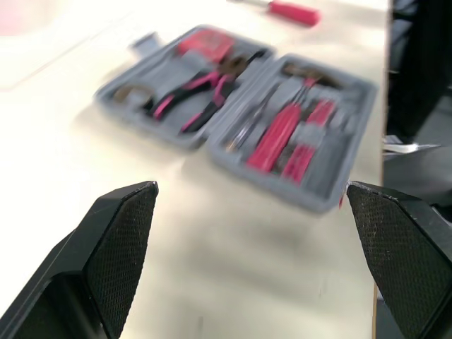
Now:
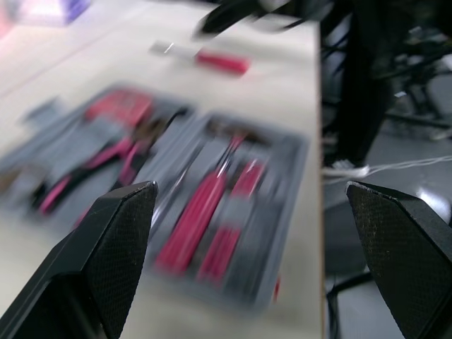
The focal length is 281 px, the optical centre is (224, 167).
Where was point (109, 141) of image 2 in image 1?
[201, 71]
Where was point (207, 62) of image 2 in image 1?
[280, 11]
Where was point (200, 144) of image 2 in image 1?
[278, 81]
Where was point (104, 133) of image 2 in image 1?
[194, 65]
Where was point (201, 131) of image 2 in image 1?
[278, 70]
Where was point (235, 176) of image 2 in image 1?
[309, 110]
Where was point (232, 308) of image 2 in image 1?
[306, 205]
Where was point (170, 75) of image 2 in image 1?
[246, 22]
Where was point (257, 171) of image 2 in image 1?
[329, 108]
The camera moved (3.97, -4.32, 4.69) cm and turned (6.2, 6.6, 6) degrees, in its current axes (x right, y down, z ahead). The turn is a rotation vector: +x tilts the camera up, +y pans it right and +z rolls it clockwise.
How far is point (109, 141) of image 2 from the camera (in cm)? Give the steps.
In image 1: (201, 71)
Lens distortion: small
With the camera's turn undone = (201, 71) rotated by (-6.2, -6.6, -6) degrees = (161, 107)
Disparity in x = 161 - 109 = 52 px
Pixels from centre = 161 - 224 = -63 px
Depth = (focal length · move right - pixels from centre · move ahead) / disparity = (281 · 3.97 - (-63) · 4.69) / 52 = (1115.57 - (-295.47)) / 52 = 1411.04 / 52 = 27.1 cm
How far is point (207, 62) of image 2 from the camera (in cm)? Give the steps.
In image 1: (280, 11)
Lens distortion: small
With the camera's turn undone = (280, 11) rotated by (-6.2, -6.6, -6) degrees = (231, 47)
Disparity in x = 231 - 207 = 24 px
Pixels from centre = 231 - 224 = 7 px
Depth = (focal length · move right - pixels from centre · move ahead) / disparity = (281 · 3.97 - 7 · 4.69) / 24 = (1115.57 - 32.83) / 24 = 1082.74 / 24 = 45.1 cm
